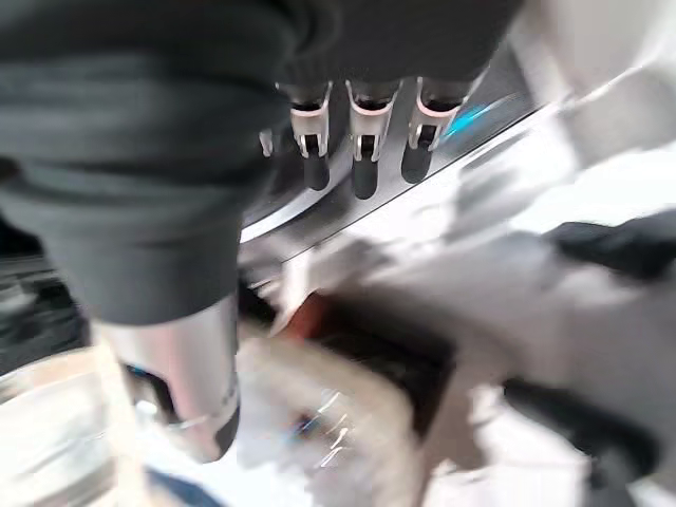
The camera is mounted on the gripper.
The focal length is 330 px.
Query: I'm checking: the point at (53,251) further than 45 mm from the camera? Return JSON.
Result: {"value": true}
Query: Depth comparison between the point at (164,47) and the point at (186,427): which is farther? Return JSON.
Result: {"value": "point at (186,427)"}
Query: dist the point at (53,251) to the point at (164,47) (millimeters)? Return JSON.
Result: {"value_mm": 44}
